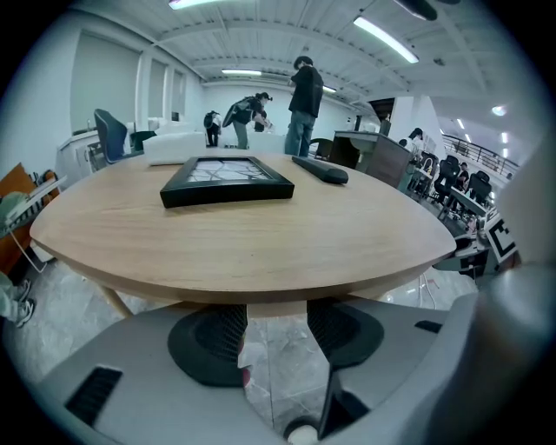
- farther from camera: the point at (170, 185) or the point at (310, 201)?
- The point at (310, 201).
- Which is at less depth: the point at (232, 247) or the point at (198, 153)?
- The point at (232, 247).
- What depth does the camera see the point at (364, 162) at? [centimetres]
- 103 cm.
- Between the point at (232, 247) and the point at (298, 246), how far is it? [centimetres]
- 4 cm.
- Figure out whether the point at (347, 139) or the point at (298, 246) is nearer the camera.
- The point at (298, 246).
